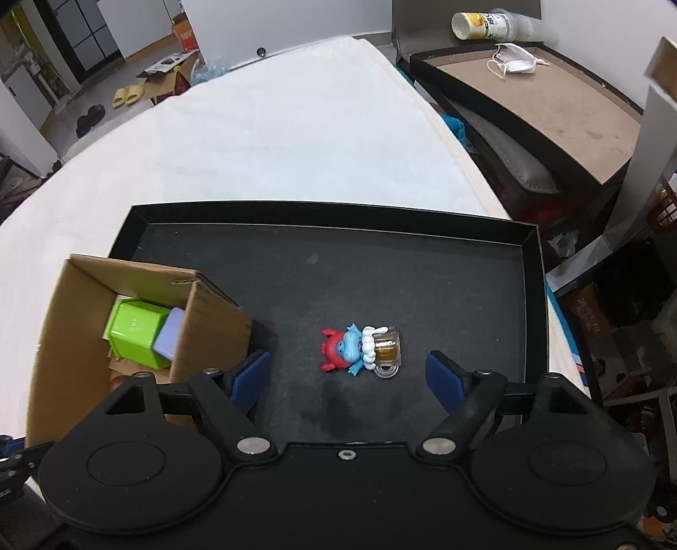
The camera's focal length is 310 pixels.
Query: Camera-to-face mask at 513,59 range? (Unit: cm) Round it. Answer in a sentence.
Result: The camera depth at the face mask at 513,59 is 42 centimetres.
Query: Going by depth from the camera, is point 120,274 the nearer one relative to point 418,284? (Y/N)
Result: Y
Query: What's the depth to the black tray at 423,270? (Unit: cm) Round it. Answer in a sentence.
Result: The distance between the lens and the black tray at 423,270 is 26 centimetres.
